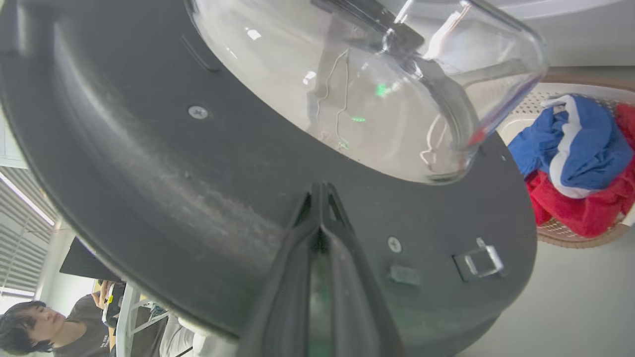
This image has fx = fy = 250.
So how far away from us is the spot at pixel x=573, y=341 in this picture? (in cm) About 40.0 cm from the camera.
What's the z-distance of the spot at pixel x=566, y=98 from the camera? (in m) The spot at pixel x=566, y=98 sits about 0.361 m away.
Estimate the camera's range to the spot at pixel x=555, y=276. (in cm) It's roughly 44.0 cm from the lens.
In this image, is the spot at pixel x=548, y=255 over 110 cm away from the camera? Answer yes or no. no
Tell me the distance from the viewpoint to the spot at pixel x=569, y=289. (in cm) It's 41.9 cm away.
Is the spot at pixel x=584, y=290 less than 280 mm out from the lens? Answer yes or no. no
